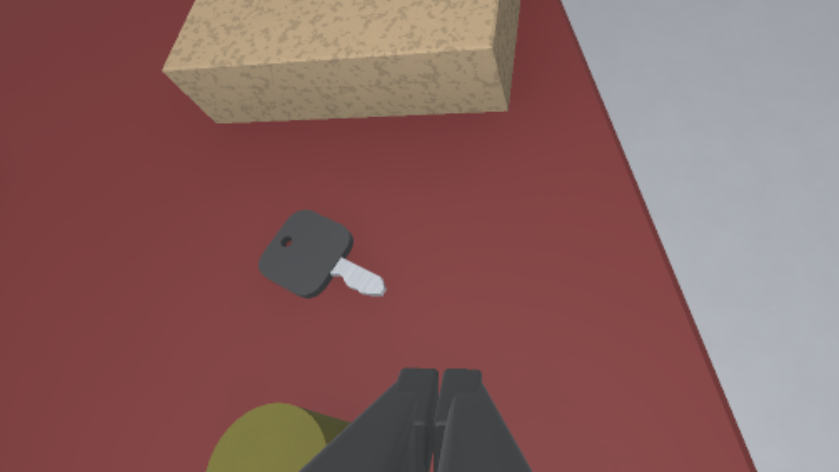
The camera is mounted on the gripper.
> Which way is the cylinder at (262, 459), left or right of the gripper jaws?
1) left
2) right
1
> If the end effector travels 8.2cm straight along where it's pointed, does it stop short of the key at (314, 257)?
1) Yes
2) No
2
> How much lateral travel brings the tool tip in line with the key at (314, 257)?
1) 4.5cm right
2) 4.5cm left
2
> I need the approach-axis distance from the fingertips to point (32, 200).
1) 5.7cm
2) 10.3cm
2
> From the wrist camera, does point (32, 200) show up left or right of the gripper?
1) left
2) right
1
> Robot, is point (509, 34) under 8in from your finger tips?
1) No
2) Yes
2
